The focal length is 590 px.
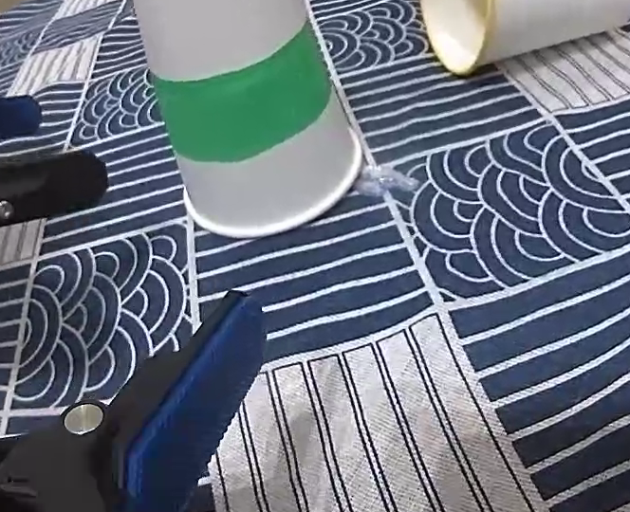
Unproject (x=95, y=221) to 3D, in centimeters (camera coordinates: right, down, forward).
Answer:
(-9.5, -1.0, 23.7)

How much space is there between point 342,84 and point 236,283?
121mm

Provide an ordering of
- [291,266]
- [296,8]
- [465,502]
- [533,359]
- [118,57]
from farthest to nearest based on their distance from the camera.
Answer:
1. [118,57]
2. [291,266]
3. [296,8]
4. [533,359]
5. [465,502]

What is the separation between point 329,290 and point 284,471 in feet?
0.202

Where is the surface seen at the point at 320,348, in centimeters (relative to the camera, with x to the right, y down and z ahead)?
(0.1, 2.7, 17.1)

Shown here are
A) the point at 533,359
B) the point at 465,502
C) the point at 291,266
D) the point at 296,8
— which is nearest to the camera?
the point at 465,502

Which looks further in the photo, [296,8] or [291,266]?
[291,266]

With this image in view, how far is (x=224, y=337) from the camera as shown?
110 mm

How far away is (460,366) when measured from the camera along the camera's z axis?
0.508ft

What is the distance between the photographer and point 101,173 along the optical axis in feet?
0.595

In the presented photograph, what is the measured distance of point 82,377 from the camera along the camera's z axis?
0.182 metres

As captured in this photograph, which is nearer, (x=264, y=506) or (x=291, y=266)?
(x=264, y=506)

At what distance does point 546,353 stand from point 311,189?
9.6 cm

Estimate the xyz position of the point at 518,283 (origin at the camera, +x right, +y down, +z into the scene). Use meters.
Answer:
(0.060, 0.009, 0.168)

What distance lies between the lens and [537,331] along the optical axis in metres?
0.155

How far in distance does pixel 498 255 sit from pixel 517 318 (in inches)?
0.98

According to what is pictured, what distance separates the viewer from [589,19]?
0.228 metres

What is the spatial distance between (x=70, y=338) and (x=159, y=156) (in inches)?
3.90

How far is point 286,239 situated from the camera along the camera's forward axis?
205 mm

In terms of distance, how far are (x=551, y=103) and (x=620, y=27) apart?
0.085 metres

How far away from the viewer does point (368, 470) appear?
0.463ft

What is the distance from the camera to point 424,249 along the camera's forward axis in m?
0.188

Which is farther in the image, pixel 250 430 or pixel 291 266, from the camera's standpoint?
pixel 291 266
